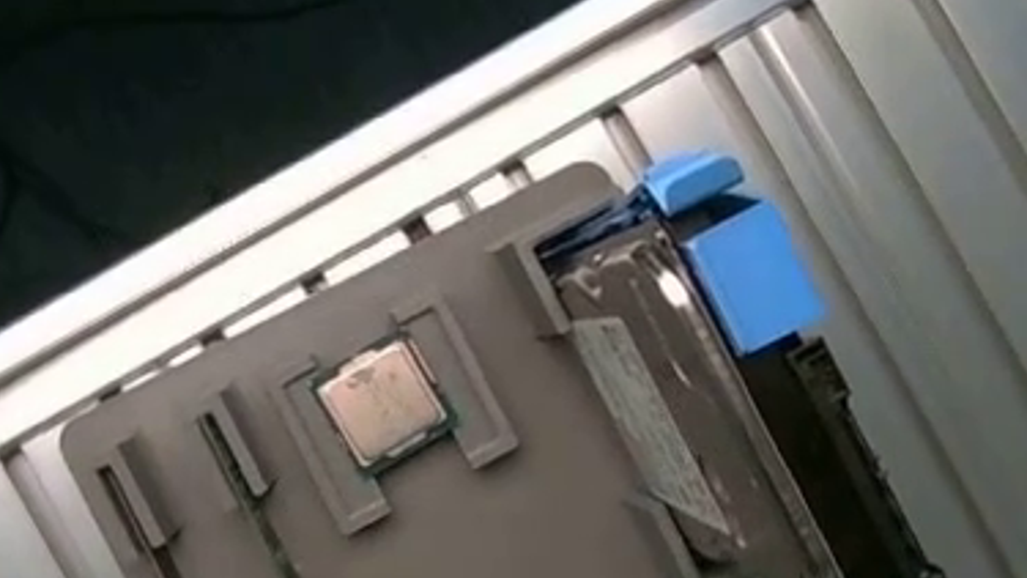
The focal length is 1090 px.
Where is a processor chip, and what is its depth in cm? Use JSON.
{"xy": [382, 401], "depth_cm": 35.4}
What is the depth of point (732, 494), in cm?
25.1
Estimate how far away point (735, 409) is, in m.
0.225
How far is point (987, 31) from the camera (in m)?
0.384
